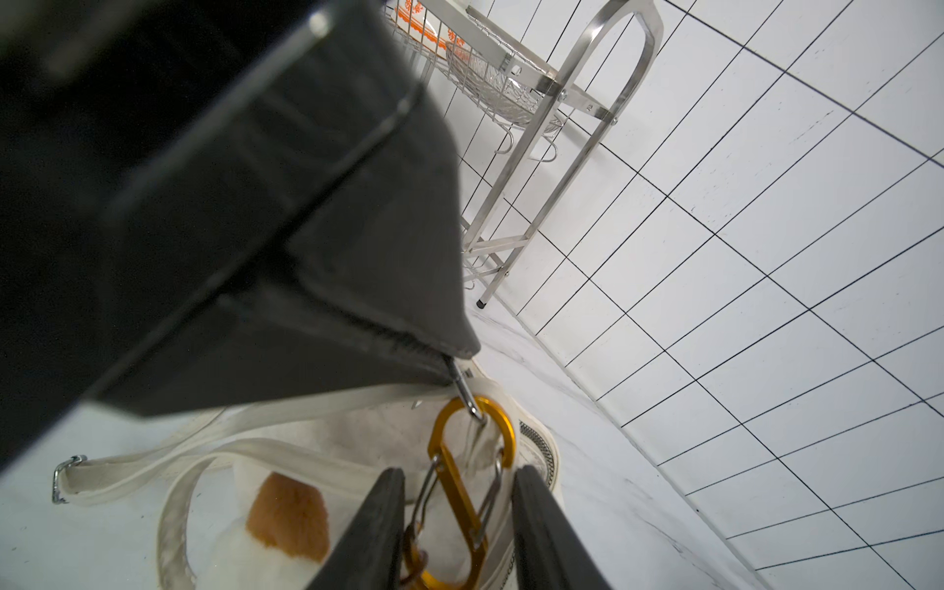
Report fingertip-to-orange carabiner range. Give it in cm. 1.3 centimeters
